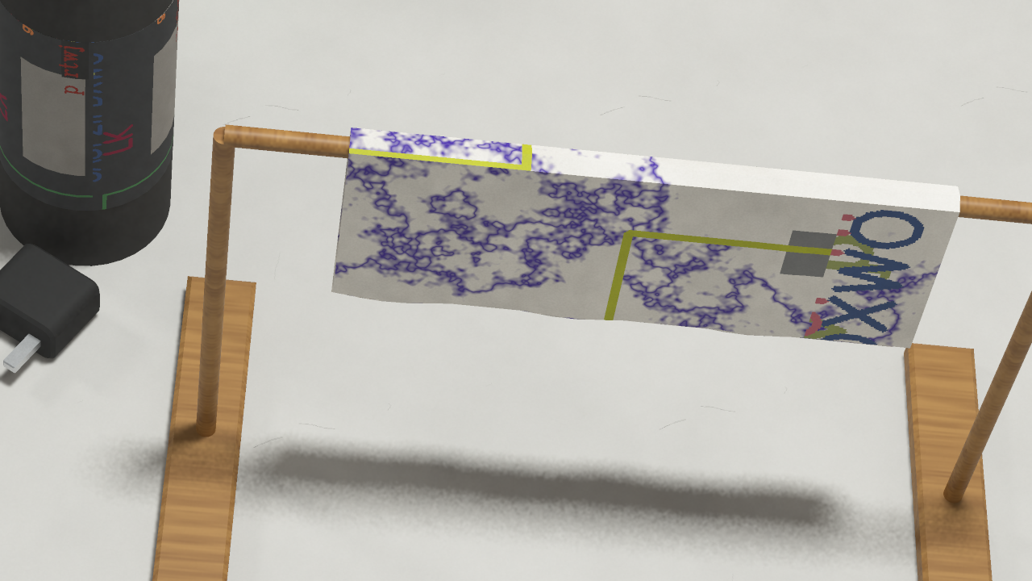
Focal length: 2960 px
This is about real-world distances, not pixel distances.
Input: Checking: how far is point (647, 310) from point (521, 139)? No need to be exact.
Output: about 24 cm
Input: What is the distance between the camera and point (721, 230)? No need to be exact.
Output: about 111 cm
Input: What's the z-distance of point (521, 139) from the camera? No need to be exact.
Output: about 137 cm
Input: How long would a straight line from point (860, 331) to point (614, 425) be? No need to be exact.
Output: about 16 cm
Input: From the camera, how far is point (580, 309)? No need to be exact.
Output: about 115 cm
